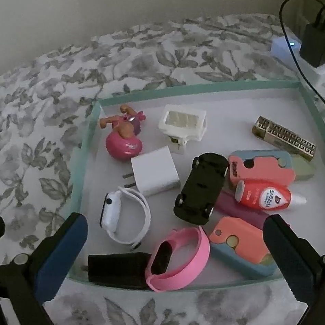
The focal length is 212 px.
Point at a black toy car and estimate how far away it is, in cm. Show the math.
Pixel: (202, 188)
Endpoints: (186, 181), (218, 195)
Size in the image = √((218 − 186)² + (195 − 181)²) = 35 px
Real size ≈ 3.4 cm
Distance from the camera = focal length × real size ÷ size in the image = 212 × 3.4 ÷ 35 = 20.6 cm
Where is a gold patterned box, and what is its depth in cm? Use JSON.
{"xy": [285, 138], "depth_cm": 22.0}
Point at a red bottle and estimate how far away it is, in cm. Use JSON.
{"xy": [266, 196], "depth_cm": 17.6}
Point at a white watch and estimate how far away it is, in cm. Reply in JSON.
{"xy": [124, 216], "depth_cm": 21.8}
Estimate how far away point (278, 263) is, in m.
0.083
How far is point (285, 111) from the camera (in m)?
0.260
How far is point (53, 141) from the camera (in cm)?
30.0
